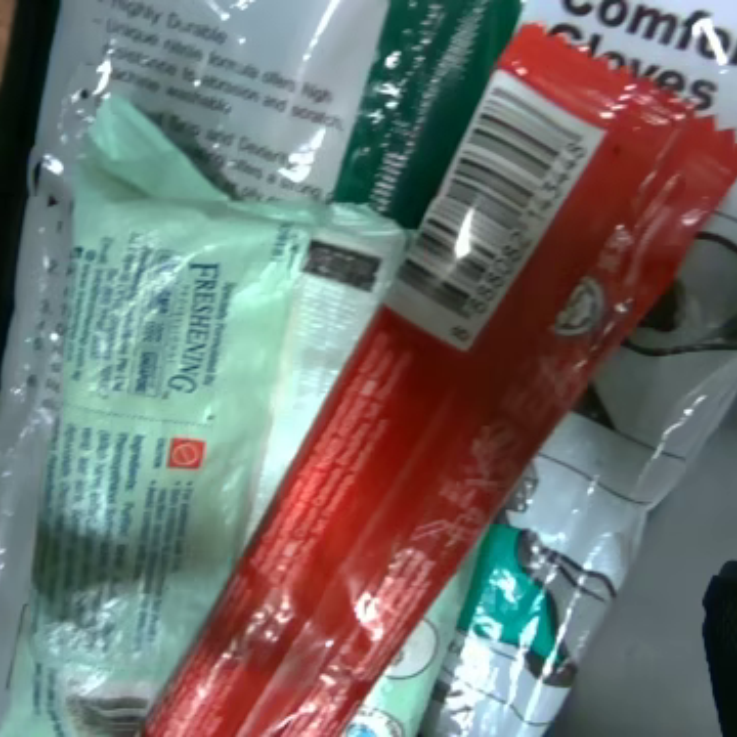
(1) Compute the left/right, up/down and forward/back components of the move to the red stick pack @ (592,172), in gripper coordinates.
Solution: Right: 1.1in, then up: 2.3in, then forward: 0.4in.
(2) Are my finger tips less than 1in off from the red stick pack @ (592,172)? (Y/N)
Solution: N.
